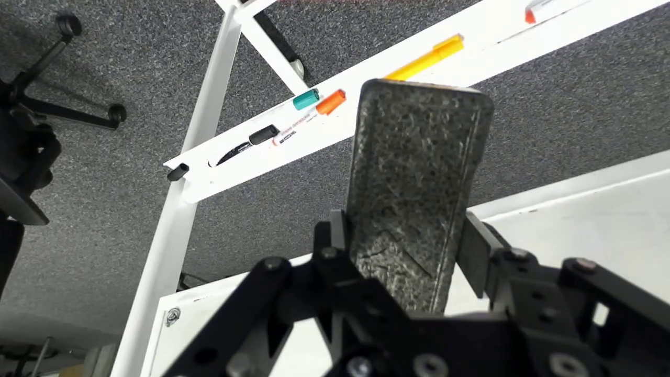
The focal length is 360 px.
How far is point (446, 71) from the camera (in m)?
0.461
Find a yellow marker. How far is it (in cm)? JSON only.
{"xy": [427, 58], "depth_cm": 44.8}
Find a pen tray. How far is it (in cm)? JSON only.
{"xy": [236, 170], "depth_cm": 59.9}
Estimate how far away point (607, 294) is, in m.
0.105
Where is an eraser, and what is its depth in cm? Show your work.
Pixel: (413, 172)
Opposite edges: (348, 187), (467, 205)
Size in the image = √((467 - 348)² + (205 - 187)²) = 120 px
Real size ≈ 5.1 cm
Distance = focal length × real size / size in the image = 360 × 5.1 / 120 = 15.3 cm
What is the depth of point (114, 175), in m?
1.854
